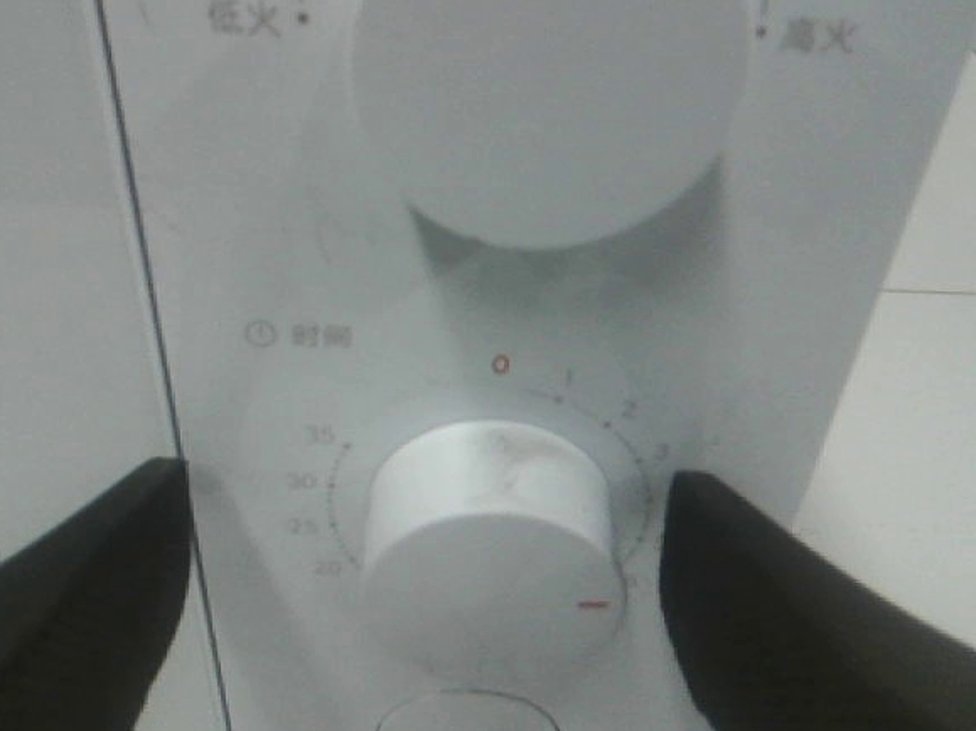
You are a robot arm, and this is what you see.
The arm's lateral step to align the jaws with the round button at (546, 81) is 9 mm to the right.
